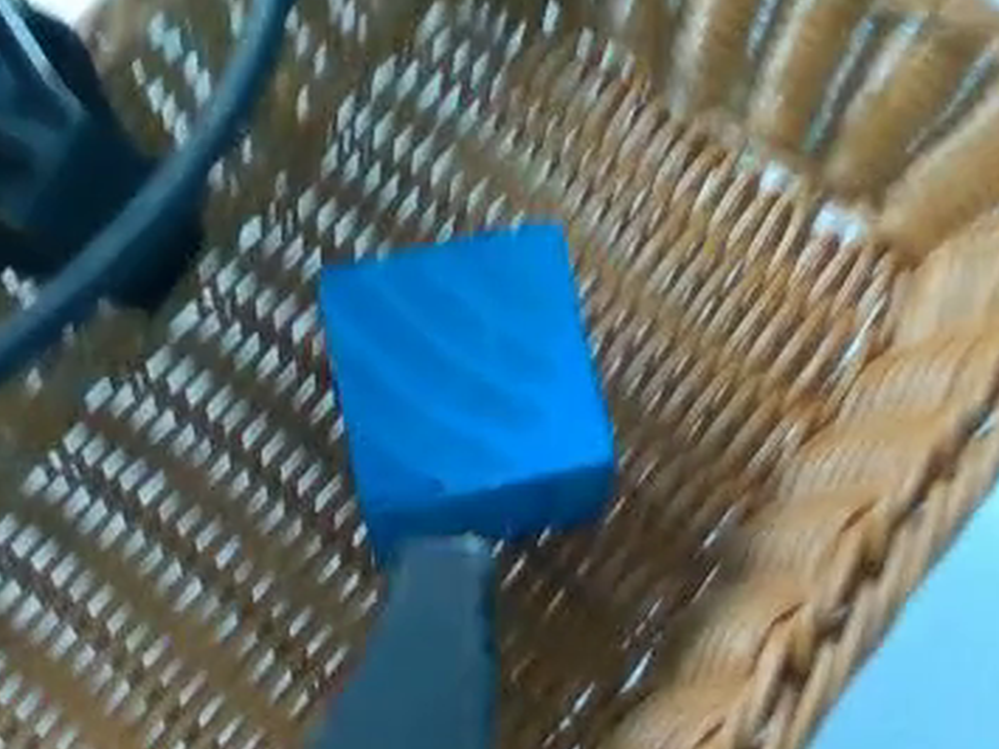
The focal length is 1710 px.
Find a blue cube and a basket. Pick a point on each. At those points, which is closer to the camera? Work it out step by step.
Blue cube: at (479, 432), depth ≈ 38.5 cm
Basket: at (856, 215), depth ≈ 48.3 cm
Comparison: 38.5 < 48.3
Closer to the camera: blue cube
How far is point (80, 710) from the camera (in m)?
0.439
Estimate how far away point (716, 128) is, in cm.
49.6
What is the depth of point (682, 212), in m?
0.490
